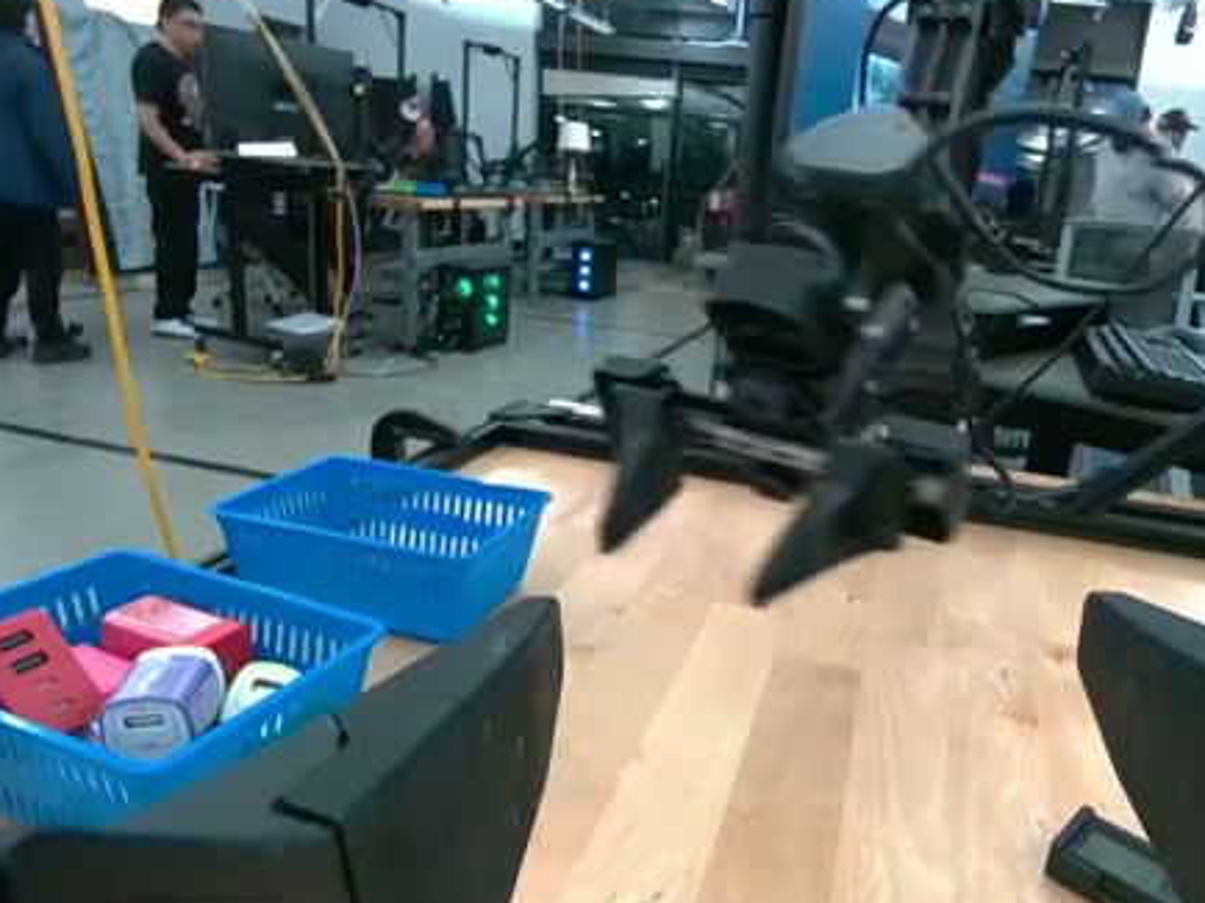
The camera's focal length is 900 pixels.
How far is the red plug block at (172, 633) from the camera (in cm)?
35.5
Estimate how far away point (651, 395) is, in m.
0.41
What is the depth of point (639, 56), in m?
4.72
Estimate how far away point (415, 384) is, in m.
3.73
